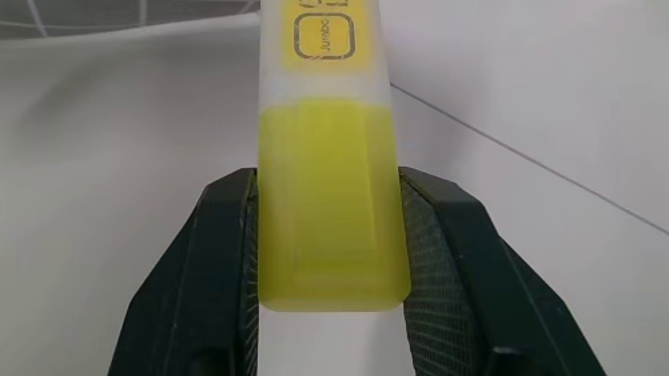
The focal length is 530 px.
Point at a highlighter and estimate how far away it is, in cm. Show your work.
Position in the image: (323, 128)
Endpoints: (259, 80), (387, 80)
Size in pixels = 387 - 259 = 128 px
Actual size ≈ 2.5 cm
Distance = focal length * actual size / size in pixels = 530 * 2.5 / 128 = 10.4 cm
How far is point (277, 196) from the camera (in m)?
0.092
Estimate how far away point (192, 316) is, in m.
0.061
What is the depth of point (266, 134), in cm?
9.9
